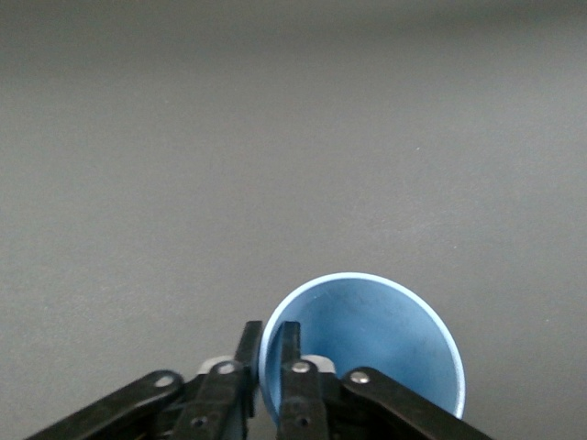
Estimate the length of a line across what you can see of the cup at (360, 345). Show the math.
True span: about 8.0 cm
Edges: (261, 347), (455, 344)
Apparent span = sqrt((455 - 261)^2 + (347 - 344)^2) = 194 px
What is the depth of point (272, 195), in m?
0.269
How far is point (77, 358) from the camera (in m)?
0.217
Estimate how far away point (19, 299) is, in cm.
22.4
